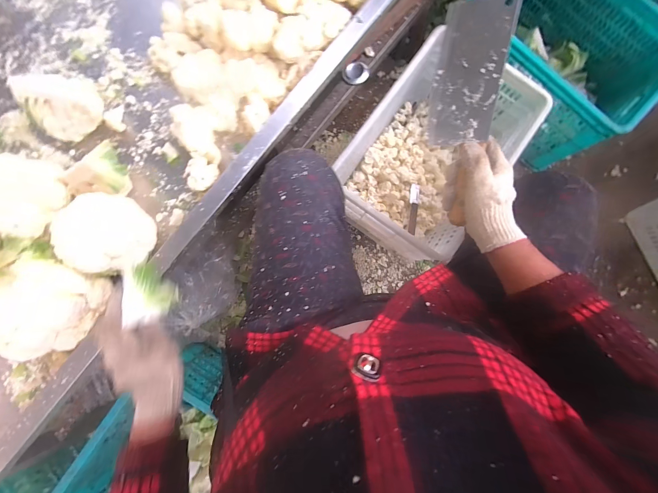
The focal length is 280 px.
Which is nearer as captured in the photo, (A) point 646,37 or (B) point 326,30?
(B) point 326,30

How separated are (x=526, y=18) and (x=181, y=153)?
1.167 m

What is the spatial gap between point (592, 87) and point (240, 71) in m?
1.100

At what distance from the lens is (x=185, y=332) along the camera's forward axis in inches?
25.37

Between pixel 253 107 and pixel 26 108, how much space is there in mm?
396

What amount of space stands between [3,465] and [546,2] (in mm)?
1660

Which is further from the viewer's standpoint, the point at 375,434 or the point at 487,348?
the point at 487,348

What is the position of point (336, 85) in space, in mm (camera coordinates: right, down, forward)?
(20, -413, 714)

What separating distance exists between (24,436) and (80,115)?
0.537 meters

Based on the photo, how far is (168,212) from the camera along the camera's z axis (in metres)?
0.534

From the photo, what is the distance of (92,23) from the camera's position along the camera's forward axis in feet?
1.892

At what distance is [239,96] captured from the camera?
52.2 centimetres

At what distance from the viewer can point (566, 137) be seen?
78.5 centimetres

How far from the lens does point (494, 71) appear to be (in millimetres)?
363

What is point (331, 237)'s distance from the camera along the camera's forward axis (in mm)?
441

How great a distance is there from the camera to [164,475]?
0.364 metres

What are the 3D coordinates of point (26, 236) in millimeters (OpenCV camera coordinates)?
(-429, -15, 394)

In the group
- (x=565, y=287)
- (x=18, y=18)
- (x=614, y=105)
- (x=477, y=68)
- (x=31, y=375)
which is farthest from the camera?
(x=614, y=105)

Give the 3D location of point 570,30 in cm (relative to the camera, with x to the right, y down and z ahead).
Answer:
(75.3, -67.4, 86.8)

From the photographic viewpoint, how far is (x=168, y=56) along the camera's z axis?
21.10 inches

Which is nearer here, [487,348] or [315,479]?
[315,479]

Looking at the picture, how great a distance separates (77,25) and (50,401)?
0.719 m

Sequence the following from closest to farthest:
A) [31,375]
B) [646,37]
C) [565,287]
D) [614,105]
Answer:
1. [565,287]
2. [31,375]
3. [646,37]
4. [614,105]
